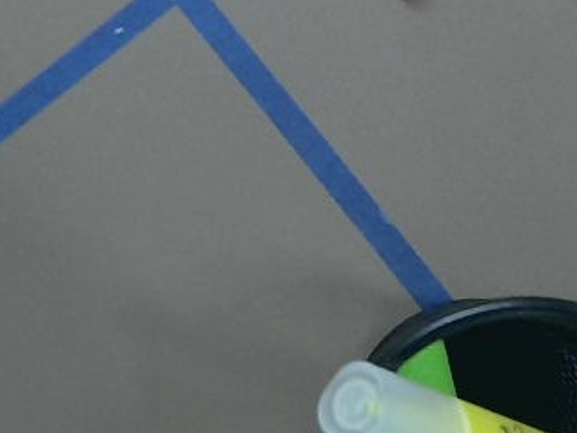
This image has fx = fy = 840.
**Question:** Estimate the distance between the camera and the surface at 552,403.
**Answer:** The surface at 552,403 sits 25.7 centimeters from the camera.

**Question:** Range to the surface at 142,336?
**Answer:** The picture puts the surface at 142,336 at a depth of 27.6 centimeters.

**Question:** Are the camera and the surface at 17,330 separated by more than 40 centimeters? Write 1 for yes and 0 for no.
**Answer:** 0

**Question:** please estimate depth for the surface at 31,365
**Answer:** The estimated depth of the surface at 31,365 from the camera is 27.9 centimeters.

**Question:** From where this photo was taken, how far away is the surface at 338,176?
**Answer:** The estimated depth of the surface at 338,176 from the camera is 27.3 centimeters.

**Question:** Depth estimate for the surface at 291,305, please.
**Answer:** Looking through the camera, the surface at 291,305 is about 27.2 centimeters away.

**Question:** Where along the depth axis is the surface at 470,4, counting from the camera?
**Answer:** Relative to the camera, the surface at 470,4 sits at a depth of 27.3 centimeters.

